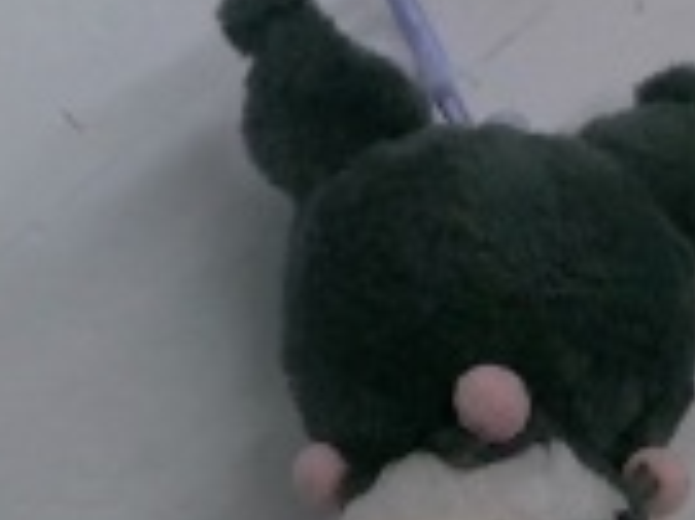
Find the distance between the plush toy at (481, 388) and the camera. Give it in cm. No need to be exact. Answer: About 15 cm
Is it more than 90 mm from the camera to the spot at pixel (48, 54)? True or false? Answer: True
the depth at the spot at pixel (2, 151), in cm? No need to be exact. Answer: About 21 cm
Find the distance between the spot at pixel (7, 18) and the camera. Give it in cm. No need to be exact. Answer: About 22 cm
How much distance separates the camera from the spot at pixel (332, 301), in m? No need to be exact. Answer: About 0.16 m
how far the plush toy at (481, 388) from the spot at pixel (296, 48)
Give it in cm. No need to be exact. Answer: About 7 cm
